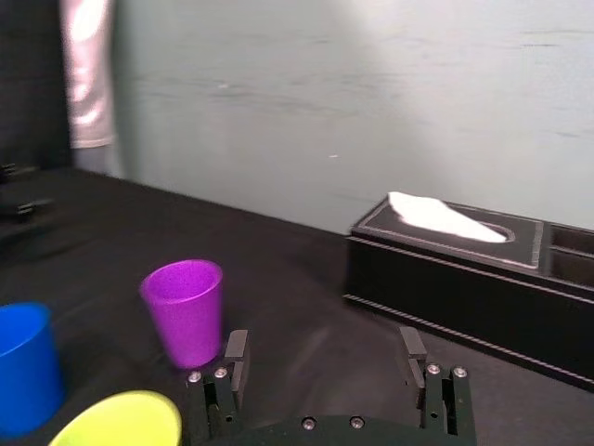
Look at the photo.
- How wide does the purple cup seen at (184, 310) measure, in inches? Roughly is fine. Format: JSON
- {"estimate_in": 2}
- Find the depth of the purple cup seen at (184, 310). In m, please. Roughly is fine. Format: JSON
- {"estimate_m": 0.29}
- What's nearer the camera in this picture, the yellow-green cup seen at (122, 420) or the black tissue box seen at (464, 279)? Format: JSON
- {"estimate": "yellow-green cup"}
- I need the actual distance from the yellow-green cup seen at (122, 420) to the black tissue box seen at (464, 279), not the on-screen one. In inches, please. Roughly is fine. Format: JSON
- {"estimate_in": 11}
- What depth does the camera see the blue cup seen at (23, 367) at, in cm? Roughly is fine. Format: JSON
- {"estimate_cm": 25}
